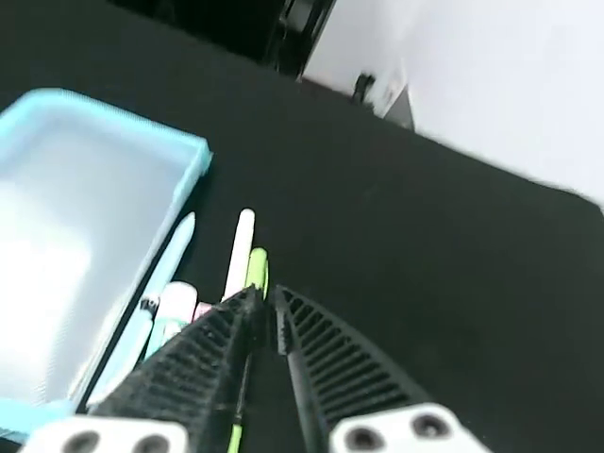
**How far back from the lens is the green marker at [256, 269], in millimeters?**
279

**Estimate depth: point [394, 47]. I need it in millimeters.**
1319

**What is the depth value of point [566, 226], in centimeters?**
45.1

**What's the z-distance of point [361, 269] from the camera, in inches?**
12.6

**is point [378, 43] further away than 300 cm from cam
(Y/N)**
N.

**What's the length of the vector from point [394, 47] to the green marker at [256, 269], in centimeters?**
122.8

